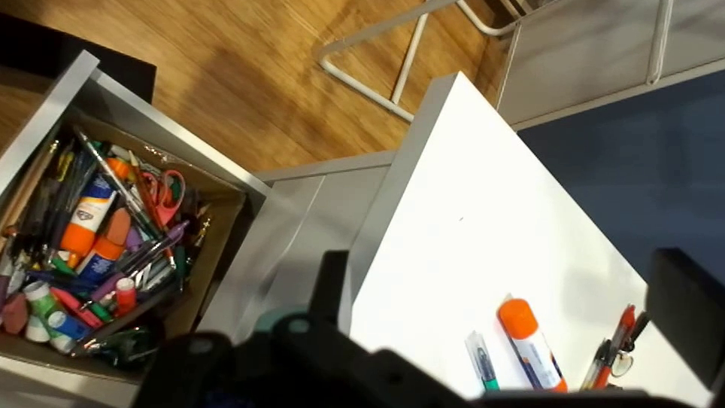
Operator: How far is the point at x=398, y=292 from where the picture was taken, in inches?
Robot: 16.3
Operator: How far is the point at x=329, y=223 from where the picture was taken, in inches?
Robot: 20.5
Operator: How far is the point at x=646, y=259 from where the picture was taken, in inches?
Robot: 42.9
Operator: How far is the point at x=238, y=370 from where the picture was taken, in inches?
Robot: 4.4
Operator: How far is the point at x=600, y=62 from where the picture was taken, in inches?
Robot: 47.6
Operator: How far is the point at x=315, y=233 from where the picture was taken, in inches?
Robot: 20.9
